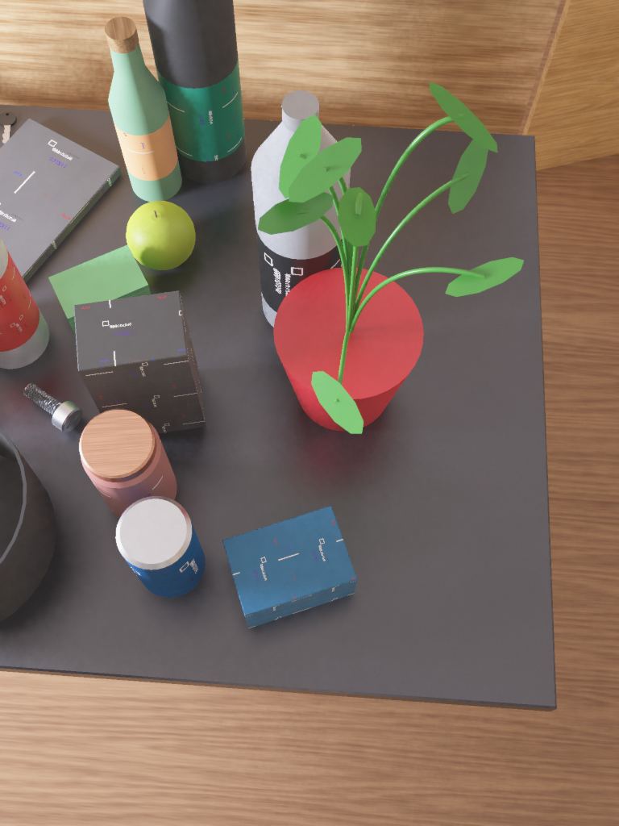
1. in the picture how much farther away the bottle at [141, 117] is than pixel [135, 549]
(in cm)
16.4 centimeters
2. What's the depth of the box at [290, 566] in this frame in cm?
82.1 centimeters
3. how far apart the jar at [126, 459] and the bottle at [141, 117]
(in cm)
37.7 centimeters
4. How much distance separates the camera from the jar at [126, 459] in cm?
78.4 centimeters
5. Depth check: which is nearer the camera, pixel [257, 139] or pixel [20, 624]?
Pixel [20, 624]
6. Compared with pixel [10, 122], is pixel [365, 648] closer to the camera?
Yes
